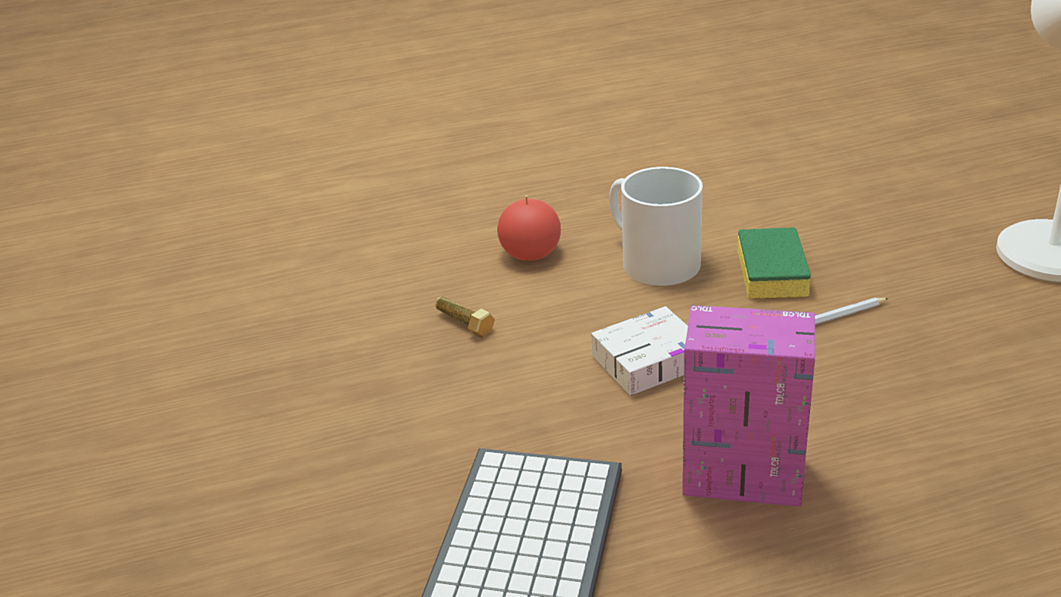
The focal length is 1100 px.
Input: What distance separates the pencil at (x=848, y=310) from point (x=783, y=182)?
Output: Approx. 29.2 cm
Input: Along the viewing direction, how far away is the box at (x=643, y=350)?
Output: Approx. 106.7 cm
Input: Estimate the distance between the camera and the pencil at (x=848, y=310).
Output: Approx. 113.5 cm
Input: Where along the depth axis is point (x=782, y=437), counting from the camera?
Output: Approx. 88.4 cm
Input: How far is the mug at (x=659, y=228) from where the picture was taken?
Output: Approx. 116.9 cm
